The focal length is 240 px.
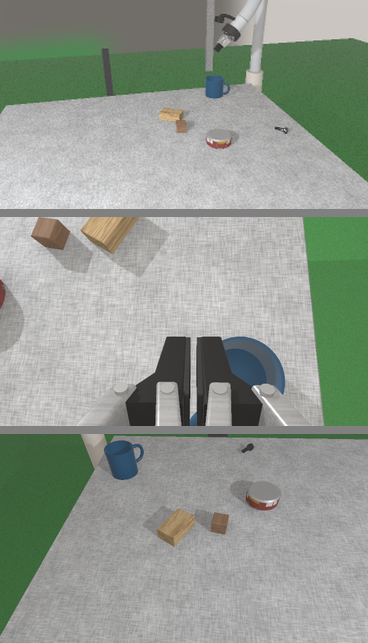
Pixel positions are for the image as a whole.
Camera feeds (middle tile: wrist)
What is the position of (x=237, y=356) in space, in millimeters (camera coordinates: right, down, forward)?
(72, 46, 317)

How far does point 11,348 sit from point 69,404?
0.135 m

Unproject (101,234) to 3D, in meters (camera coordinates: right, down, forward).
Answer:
(-0.124, -0.130, 0.357)

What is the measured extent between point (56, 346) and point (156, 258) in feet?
0.663

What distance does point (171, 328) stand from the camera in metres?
0.343

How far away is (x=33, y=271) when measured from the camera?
40.0cm

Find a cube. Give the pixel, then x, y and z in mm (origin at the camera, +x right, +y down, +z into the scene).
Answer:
(50,233), at (-207, -137, 369)

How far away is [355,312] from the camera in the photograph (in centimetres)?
115.3

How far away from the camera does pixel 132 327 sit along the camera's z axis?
0.352 metres

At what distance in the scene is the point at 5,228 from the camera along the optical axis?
43.1cm

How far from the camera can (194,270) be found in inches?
14.13

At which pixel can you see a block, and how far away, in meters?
[111, 221], 0.360 meters

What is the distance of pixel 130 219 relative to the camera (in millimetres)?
377

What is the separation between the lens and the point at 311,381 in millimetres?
301
